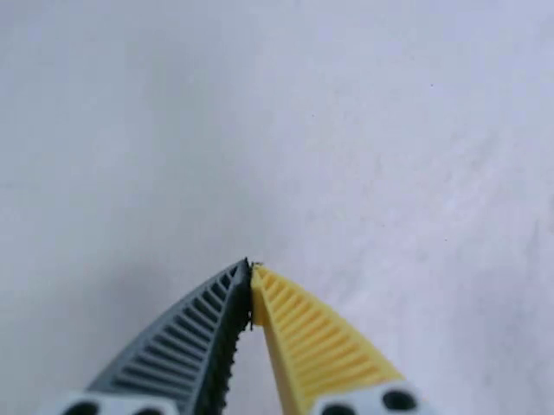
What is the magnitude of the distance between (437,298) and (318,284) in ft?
0.175

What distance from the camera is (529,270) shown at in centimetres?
17.8

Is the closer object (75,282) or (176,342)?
(176,342)

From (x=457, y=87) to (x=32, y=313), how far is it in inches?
9.58

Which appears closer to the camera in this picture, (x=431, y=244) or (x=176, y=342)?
(x=176, y=342)

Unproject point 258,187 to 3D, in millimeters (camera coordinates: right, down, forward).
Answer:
(-10, -12, 199)

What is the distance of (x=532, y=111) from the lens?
8.11 inches

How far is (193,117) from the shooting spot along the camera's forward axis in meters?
0.213

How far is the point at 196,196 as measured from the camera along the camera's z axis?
0.649ft

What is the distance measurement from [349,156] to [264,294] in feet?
0.361

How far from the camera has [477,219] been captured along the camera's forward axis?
188 mm

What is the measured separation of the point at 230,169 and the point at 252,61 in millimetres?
68

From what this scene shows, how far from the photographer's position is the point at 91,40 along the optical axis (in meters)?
0.233

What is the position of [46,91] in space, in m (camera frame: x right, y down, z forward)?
(-0.132, -0.068, 0.222)

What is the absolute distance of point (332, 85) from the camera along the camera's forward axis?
0.217 metres

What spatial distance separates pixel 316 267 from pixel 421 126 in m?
0.094

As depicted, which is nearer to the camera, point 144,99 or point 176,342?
point 176,342

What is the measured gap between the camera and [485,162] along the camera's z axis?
0.197m

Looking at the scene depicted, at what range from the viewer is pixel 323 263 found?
185 mm

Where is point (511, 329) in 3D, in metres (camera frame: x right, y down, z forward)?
(0.101, 0.052, 0.170)

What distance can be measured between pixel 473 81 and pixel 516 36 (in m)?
0.044
